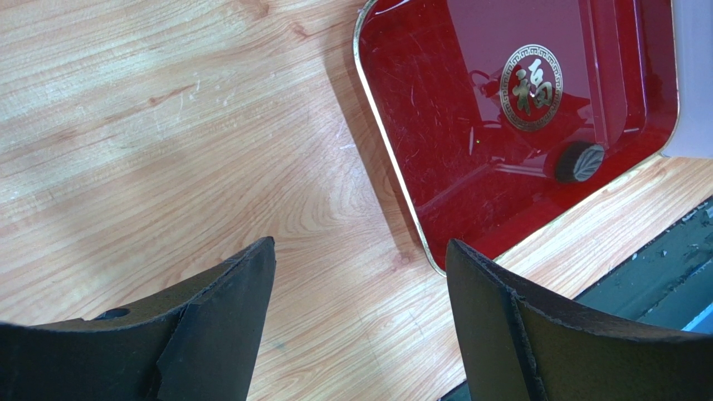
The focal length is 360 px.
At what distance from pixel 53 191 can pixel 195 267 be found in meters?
0.067

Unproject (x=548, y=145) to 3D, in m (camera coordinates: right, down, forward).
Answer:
(0.131, -0.041, 0.252)

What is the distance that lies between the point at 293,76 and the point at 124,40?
0.240 ft

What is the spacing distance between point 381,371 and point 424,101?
172mm

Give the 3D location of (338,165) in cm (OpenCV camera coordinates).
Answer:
(-1.3, -2.1, 19.9)

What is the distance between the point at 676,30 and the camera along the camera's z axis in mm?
255

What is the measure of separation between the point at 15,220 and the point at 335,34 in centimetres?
16.5

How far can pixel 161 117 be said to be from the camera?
16.3 centimetres

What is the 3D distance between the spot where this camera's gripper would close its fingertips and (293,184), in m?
0.062

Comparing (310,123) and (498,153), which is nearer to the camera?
(310,123)

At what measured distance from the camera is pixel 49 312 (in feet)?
0.525

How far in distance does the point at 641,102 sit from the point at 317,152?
0.869 feet

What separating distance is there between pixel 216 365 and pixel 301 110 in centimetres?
13.1

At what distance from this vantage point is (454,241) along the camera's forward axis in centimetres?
13.8

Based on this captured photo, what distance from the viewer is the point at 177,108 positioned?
0.165 m

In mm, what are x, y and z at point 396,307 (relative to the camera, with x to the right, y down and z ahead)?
(22, 66, 231)

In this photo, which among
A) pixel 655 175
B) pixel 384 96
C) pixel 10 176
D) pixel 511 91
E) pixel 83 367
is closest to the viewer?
pixel 83 367

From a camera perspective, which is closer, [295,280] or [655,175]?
[295,280]

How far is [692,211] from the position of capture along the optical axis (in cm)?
34.2

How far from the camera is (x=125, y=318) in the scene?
0.225 feet

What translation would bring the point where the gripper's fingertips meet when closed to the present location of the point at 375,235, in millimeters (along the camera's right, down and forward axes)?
(9, 0, 67)

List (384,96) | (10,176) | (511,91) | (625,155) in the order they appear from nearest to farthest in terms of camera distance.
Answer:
(10,176) → (384,96) → (511,91) → (625,155)

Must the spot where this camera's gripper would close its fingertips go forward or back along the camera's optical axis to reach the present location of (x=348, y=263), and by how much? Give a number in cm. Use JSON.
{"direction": "forward", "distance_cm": 6.3}

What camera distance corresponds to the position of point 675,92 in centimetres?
27.0

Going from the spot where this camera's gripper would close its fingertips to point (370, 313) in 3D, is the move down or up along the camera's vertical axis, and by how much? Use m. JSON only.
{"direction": "down", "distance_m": 0.049}

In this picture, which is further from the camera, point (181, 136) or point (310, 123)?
point (310, 123)

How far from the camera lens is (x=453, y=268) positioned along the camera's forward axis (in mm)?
135
